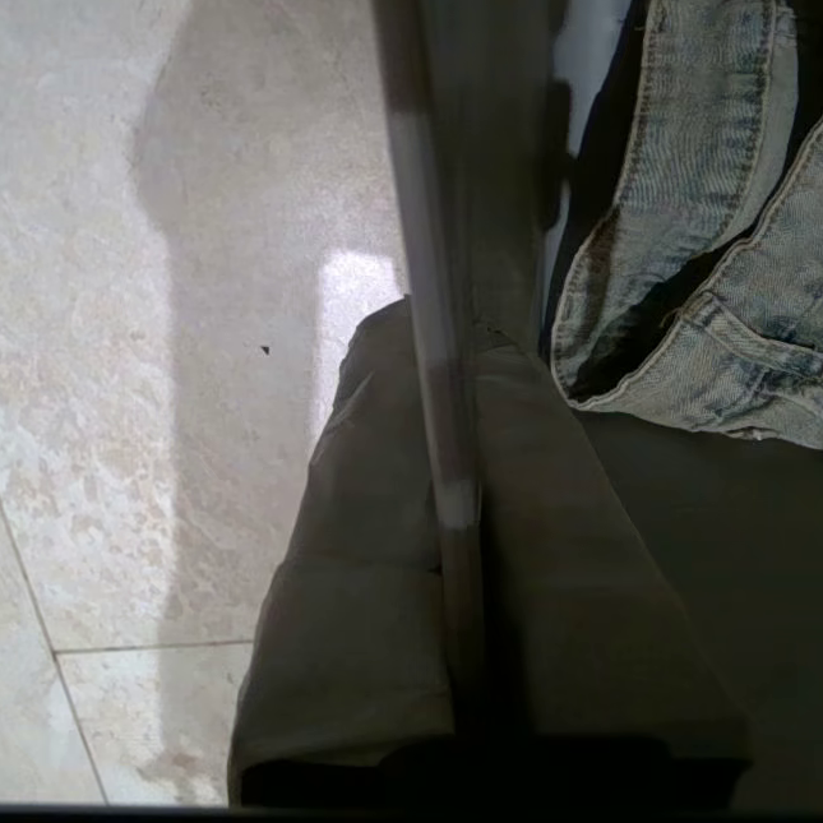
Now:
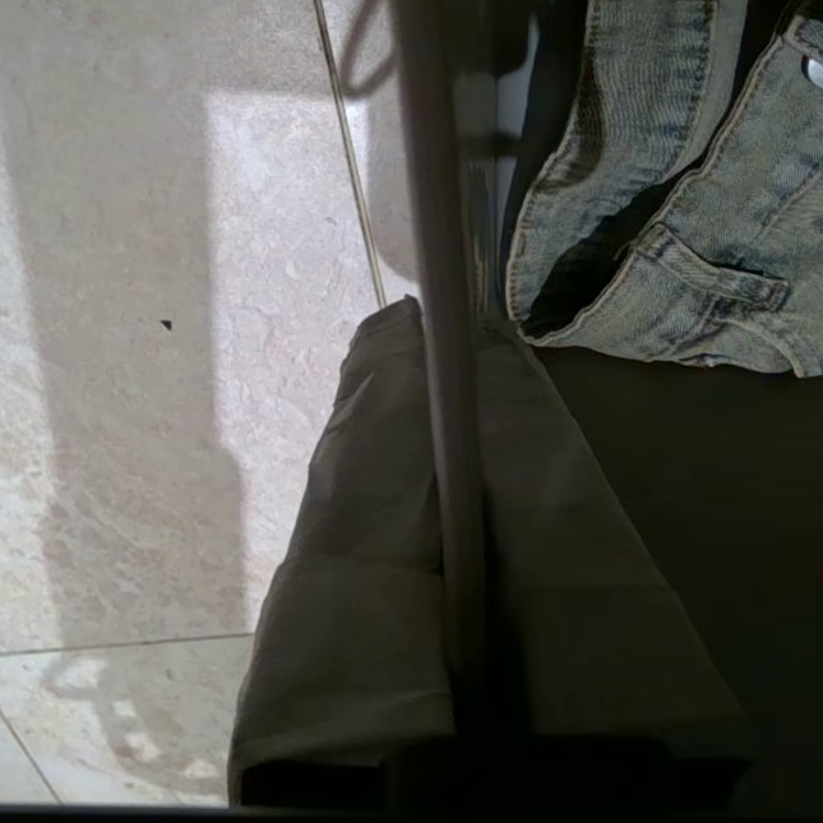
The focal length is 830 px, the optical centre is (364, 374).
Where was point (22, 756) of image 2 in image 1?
[86, 761]
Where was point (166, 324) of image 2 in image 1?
[264, 349]
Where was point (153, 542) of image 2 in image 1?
[232, 544]
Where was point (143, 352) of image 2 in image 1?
[244, 372]
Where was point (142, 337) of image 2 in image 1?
[244, 359]
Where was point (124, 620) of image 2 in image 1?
[197, 620]
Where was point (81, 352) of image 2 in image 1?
[195, 371]
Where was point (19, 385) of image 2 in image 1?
[143, 397]
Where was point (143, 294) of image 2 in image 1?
[250, 324]
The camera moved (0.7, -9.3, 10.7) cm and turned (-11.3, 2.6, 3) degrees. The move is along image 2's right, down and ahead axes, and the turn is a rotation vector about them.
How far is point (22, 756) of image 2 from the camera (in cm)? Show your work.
Same point in image 1: (86, 761)
Lens distortion: small
Without the rotation = (86, 761) rotated by (11.3, -2.6, -3) degrees = (80, 594)
Disparity in y = 594 - 756 = -162 px
Pixels from centre = 594 - 374 = 220 px
Depth = (focal length * move down - pixels from centre * move ahead) / disparity = (830 * (-9.3) - 220 * 10.7) / (-162) = (-7719 - 2354) / (-162) = -10073 / (-162) = 62.2 cm
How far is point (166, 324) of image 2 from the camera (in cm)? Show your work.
Same point in image 1: (264, 349)
Lens distortion: small
Without the rotation = (264, 349) rotated by (11.3, -2.6, -3) degrees = (217, 188)
Disparity in y = 188 - 324 = -136 px
Pixels from centre = 188 - 374 = -186 px
Depth = (focal length * move down - pixels from centre * move ahead) / disparity = (830 * (-9.3) - (-186) * 10.7) / (-136) = (-7719 - (-1990.2)) / (-136) = -5728.8 / (-136) = 42.1 cm
